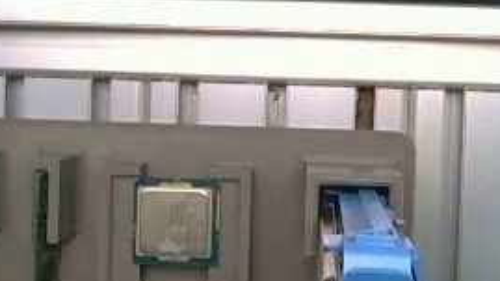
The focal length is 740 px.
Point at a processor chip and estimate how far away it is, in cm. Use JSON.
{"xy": [175, 211], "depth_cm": 31.0}
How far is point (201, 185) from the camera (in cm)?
31.1
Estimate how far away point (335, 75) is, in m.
0.329
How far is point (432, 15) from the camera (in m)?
0.327
